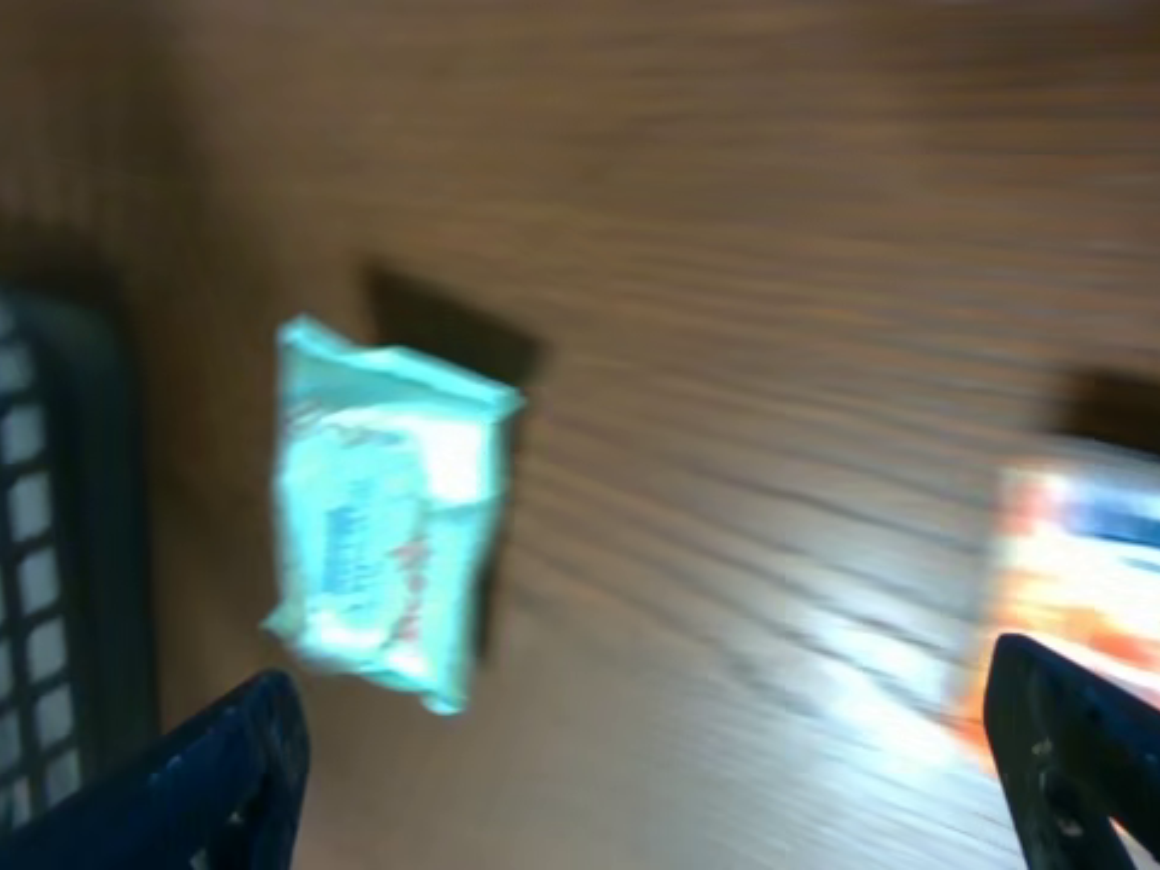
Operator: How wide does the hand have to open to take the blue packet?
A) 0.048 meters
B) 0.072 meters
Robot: B) 0.072 meters
